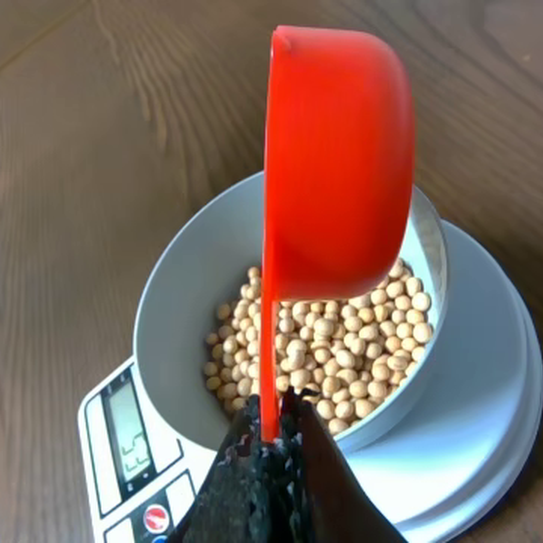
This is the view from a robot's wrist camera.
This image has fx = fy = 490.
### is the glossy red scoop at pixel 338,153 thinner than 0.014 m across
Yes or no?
No.

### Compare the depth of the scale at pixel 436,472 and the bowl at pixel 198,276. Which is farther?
bowl

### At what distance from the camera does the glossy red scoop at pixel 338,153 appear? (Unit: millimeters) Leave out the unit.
94

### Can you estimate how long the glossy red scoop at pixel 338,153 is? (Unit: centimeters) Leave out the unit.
5.7

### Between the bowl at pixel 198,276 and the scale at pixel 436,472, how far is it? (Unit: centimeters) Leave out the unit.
12.0

